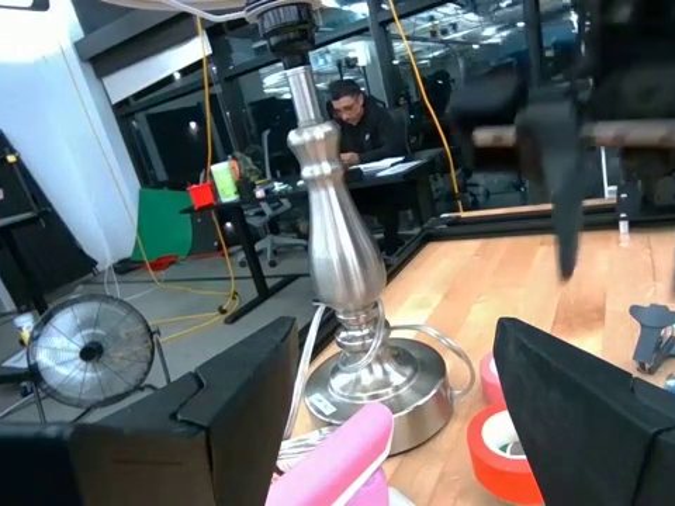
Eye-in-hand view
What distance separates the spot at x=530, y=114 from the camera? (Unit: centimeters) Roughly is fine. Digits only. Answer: 22
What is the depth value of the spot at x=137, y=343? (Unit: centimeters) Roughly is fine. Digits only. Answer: 227
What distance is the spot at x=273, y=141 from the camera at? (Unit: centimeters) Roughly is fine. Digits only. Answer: 362
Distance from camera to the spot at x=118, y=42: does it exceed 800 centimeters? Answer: no
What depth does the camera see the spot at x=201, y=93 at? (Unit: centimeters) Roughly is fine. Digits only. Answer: 449
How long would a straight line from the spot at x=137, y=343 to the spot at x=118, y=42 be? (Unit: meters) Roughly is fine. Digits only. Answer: 3.57
